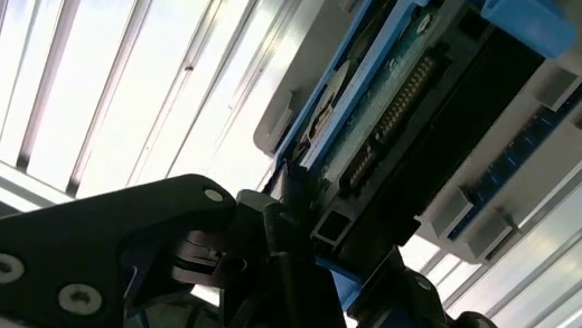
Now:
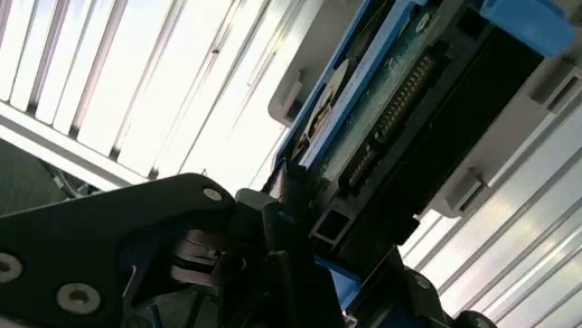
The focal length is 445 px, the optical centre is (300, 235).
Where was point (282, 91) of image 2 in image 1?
[271, 115]
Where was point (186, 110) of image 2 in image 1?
[155, 138]
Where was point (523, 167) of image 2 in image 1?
[561, 205]
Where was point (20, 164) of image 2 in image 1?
hidden
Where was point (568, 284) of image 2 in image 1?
out of view
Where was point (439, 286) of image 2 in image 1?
out of view
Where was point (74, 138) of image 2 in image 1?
[23, 170]
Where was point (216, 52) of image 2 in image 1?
[190, 69]
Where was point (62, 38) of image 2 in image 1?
[0, 52]
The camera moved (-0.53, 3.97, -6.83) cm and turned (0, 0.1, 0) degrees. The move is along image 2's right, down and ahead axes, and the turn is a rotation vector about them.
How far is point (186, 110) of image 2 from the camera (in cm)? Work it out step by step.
Same point in image 1: (155, 138)
Lens distortion: small
With the camera's turn undone = (155, 138) rotated by (0, -0.1, 0) degrees = (154, 138)
Parallax in x = 154 - 186 = -32 px
Pixels from centre = 154 - 300 = -146 px
Depth = (focal length * move right - pixels from centre * move ahead) / parallax = (445 * (-0.53) - (-146) * (-6.83)) / (-32) = (-235.85 - 997.18) / (-32) = -1233.03 / (-32) = 38.5 cm
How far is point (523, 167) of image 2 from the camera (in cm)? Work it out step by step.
Same point in image 1: (561, 205)
Lens distortion: small
With the camera's turn undone = (561, 205) rotated by (0, -0.1, 0) degrees = (560, 205)
Parallax in y = 205 - 167 = 38 px
Pixels from centre = 205 - 235 = -30 px
Depth = (focal length * move down - pixels from centre * move ahead) / parallax = (445 * 3.97 - (-30) * (-6.83)) / 38 = (1766.65 - 204.9) / 38 = 1561.75 / 38 = 41.1 cm
